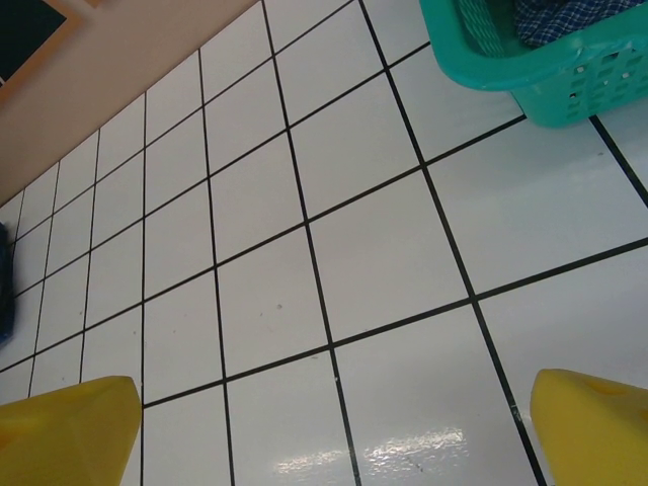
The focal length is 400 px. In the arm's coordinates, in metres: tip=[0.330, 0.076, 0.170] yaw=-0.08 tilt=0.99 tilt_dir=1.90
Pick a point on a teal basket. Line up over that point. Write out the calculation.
Teal basket: at (588, 73)
Going straight down, the gripper lands at: (480, 407)
Gap right in the image ~ 0.083 m
Gap up in the image ~ 0.134 m
Image right, in the arm's axes = (cos(yaw), sin(yaw)) = (cos(-0.08), sin(-0.08)) = (0.997, -0.080)
Image up, in the arm's axes = (-sin(yaw), cos(yaw)) = (0.080, 0.997)
Move = gap right * image right + gap up * image up = 0.083 * (0.997, -0.080) + 0.134 * (0.080, 0.997) = (0.093, 0.127) m
New position = tip + move = (0.330, 0.076) + (0.093, 0.127) = (0.423, 0.203) m
Length of the move = sqrt(0.093**2 + 0.127**2) = 0.157 m
Already lined up (within 0.02 m)? 0.157 >= 0.02, so no
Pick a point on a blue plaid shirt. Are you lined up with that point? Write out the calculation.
Blue plaid shirt: at (543, 20)
Going straight down, the gripper lands at: (480, 407)
Gap right in the image ~ 0.080 m
Gap up in the image ~ 0.226 m
Image right, in the arm's axes = (cos(yaw), sin(yaw)) = (cos(-0.08), sin(-0.08)) = (0.997, -0.080)
Image up, in the arm's axes = (-sin(yaw), cos(yaw)) = (0.080, 0.997)
Move = gap right * image right + gap up * image up = 0.080 * (0.997, -0.080) + 0.226 * (0.080, 0.997) = (0.098, 0.219) m
New position = tip + move = (0.330, 0.076) + (0.098, 0.219) = (0.428, 0.295) m
Length of the move = sqrt(0.098**2 + 0.219**2) = 0.240 m
Lined up (within 0.02 m)? 0.240 >= 0.02, so no
